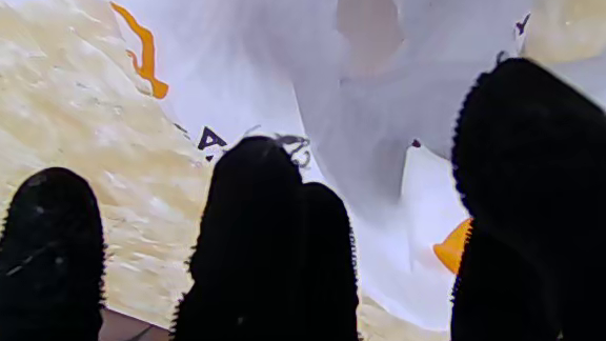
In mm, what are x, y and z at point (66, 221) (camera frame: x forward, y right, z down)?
(104, -42, 9)

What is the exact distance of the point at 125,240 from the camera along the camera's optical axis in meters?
0.388

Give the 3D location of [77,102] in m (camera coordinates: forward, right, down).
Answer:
(0.280, -0.107, -0.032)

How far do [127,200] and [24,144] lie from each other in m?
0.063

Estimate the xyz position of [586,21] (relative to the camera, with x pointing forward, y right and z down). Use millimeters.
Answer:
(187, 94, -50)

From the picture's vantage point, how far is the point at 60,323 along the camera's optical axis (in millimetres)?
103

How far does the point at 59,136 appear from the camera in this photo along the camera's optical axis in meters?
0.307

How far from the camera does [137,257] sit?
0.405m

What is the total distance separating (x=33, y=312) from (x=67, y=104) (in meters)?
0.202

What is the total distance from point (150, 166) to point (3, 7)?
0.105 metres

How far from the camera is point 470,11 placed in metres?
0.168

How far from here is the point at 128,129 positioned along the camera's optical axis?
28.9 centimetres

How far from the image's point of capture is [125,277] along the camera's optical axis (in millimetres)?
433

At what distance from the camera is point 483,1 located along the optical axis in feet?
0.547

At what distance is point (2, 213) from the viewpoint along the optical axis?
15.14 inches
